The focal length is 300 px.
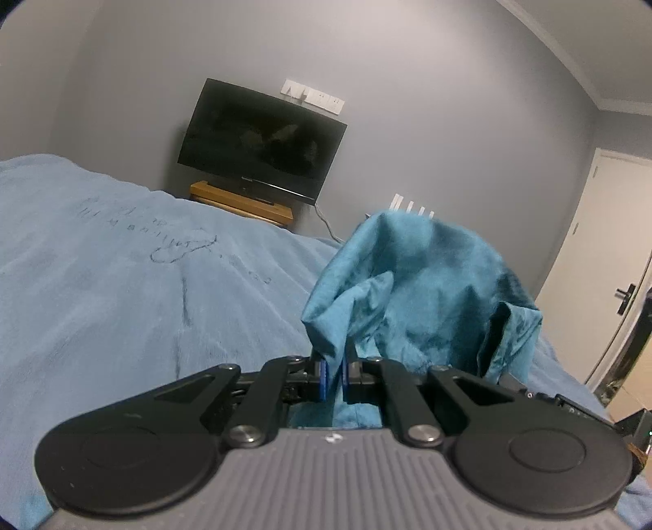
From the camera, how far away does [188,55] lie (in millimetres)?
1349

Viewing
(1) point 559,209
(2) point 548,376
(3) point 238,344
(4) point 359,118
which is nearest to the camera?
(3) point 238,344

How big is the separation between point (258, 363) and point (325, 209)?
5.179 ft

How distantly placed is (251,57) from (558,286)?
3.006 meters

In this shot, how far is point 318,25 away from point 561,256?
2728mm

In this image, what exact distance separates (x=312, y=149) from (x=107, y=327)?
1468mm

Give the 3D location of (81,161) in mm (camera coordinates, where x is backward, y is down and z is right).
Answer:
(-1432, -755, -1705)

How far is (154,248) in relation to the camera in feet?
1.476

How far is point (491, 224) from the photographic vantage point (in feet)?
6.714

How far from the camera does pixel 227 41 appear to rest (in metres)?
1.364

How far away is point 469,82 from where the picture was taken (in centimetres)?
164.4

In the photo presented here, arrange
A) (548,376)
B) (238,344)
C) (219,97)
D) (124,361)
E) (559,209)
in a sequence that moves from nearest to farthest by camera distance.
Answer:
(124,361) < (238,344) < (548,376) < (219,97) < (559,209)

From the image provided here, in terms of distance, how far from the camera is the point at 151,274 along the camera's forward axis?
15.17 inches

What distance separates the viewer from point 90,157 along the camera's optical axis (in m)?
1.443

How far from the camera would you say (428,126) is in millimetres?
1732

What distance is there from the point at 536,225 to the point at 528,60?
140.4 cm

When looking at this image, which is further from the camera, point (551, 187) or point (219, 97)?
point (551, 187)

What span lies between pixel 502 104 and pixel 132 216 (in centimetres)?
232.9

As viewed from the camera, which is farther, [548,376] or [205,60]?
[205,60]

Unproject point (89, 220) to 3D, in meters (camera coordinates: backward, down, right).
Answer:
(-0.422, -0.096, -0.447)

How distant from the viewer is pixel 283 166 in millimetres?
1544

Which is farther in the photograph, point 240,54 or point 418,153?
point 418,153

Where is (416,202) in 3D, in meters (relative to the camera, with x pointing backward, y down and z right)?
(-1.899, -0.458, 0.543)
